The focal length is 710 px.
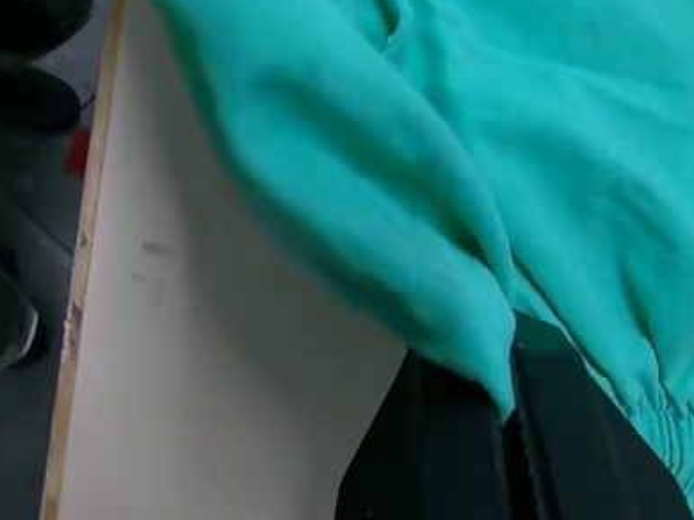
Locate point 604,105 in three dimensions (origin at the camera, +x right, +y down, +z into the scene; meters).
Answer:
(0.038, -0.023, 0.100)

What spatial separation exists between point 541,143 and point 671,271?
1.03 inches

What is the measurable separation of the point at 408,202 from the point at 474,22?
3.9 centimetres

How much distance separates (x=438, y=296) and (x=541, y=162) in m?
0.037

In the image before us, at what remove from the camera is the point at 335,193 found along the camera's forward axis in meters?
0.072

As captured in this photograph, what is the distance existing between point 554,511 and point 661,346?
0.153 feet

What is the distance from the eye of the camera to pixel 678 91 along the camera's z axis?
104mm

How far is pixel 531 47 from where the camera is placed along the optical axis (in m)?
0.101

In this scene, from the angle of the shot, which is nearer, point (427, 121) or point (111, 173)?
point (427, 121)

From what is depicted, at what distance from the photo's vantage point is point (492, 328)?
69 millimetres

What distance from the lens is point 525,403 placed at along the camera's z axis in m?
0.067

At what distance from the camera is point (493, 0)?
3.93 inches

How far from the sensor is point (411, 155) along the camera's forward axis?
0.240 feet

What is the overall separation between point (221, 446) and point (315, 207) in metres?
0.064

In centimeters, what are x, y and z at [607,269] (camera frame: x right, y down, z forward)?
(3.7, 0.1, 9.7)

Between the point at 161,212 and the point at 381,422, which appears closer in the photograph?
the point at 381,422

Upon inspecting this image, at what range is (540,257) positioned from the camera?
0.094 m

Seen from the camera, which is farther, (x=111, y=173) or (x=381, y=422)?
(x=111, y=173)

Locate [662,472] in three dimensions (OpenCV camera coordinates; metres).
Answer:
(0.030, 0.020, 0.065)

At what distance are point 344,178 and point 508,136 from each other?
0.033 m

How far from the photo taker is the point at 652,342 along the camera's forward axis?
0.319ft
